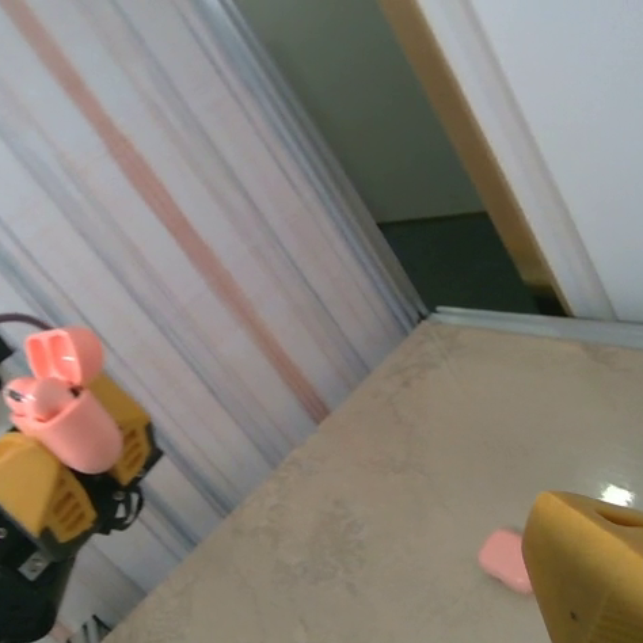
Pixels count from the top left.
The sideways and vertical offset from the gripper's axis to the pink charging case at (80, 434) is 6.1 cm to the left and 4.6 cm down.
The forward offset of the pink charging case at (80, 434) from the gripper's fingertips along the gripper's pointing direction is 7.9 cm.
